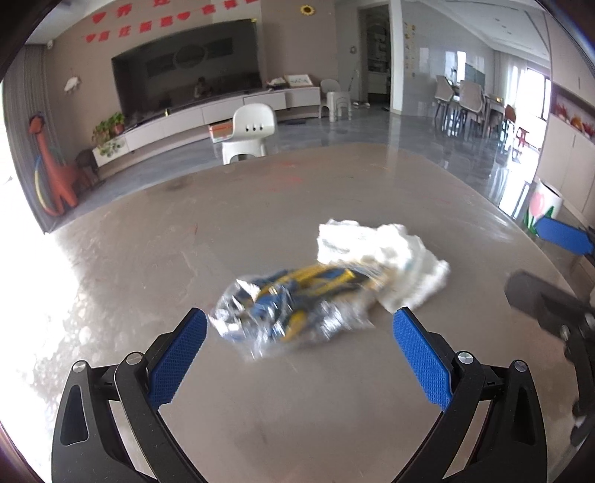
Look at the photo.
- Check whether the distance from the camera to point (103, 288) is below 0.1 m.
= nope
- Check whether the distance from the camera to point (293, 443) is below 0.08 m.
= nope
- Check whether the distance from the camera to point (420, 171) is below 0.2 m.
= nope
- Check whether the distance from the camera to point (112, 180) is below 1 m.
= nope
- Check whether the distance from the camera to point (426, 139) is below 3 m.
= yep
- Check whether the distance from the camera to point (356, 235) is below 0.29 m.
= yep
